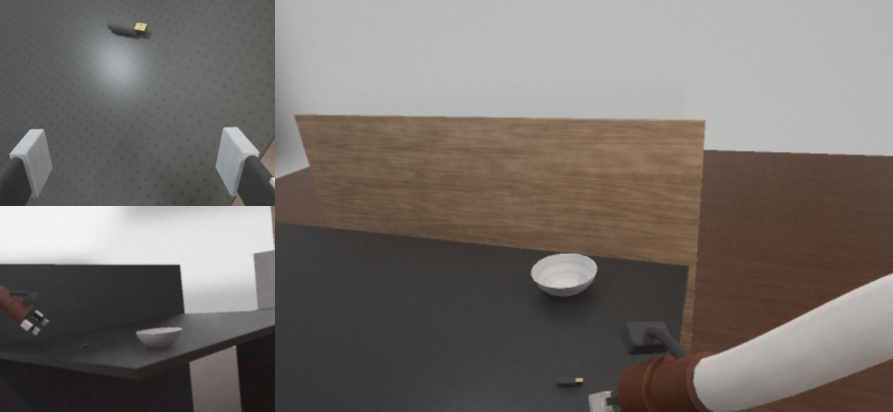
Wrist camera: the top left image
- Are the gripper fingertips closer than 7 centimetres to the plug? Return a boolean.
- false
